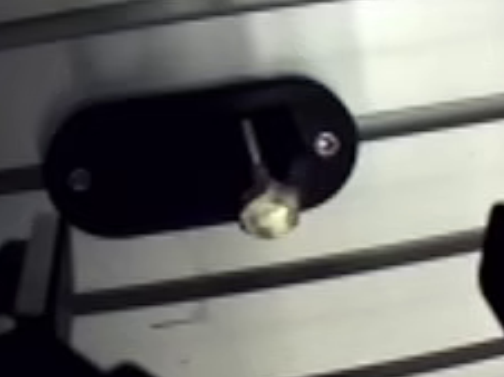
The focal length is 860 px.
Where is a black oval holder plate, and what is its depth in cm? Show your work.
Location: (150, 172)
Endpoints: (43, 179), (357, 136)
Apparent size = sqrt((357 - 43)**2 + (179 - 136)**2) = 317 px
Real size ~ 10.4 cm
Distance from the camera = focal length * real size / apparent size = 860 * 10.4 / 317 = 28.2 cm
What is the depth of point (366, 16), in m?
0.28
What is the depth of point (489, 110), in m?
0.29
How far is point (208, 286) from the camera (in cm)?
30.7
